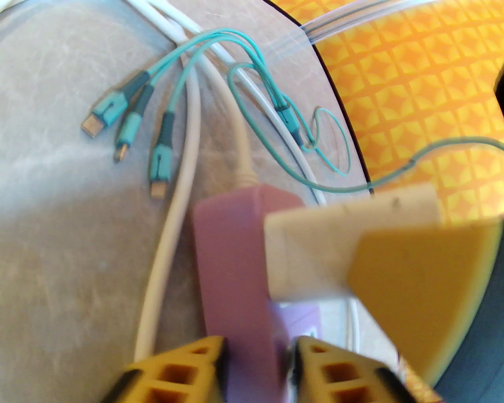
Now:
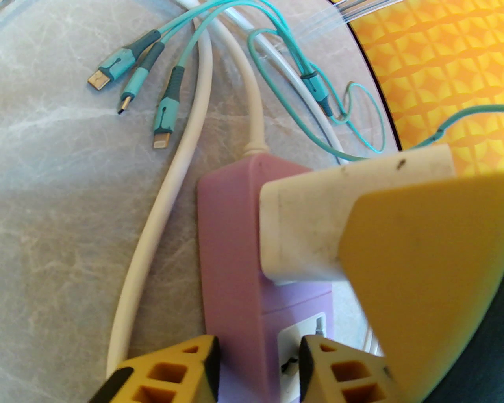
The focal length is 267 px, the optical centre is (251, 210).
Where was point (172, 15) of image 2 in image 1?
[162, 49]
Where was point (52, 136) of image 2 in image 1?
[60, 176]
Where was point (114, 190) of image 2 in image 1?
[124, 229]
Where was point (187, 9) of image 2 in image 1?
[175, 44]
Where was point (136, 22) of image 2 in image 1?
[130, 56]
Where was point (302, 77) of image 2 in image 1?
[276, 109]
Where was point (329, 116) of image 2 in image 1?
[300, 145]
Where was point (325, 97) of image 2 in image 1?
[296, 127]
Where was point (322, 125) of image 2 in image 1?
[295, 155]
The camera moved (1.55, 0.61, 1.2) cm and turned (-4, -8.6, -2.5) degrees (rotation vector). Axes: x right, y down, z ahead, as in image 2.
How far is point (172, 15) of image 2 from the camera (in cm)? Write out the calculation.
Match in image 1: (162, 49)
Lens distortion: too large to triangulate
Depth ≈ 11.0 cm
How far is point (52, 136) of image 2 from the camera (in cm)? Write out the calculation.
Match in image 1: (60, 176)
Lens distortion: too large to triangulate
Depth ≈ 7.0 cm
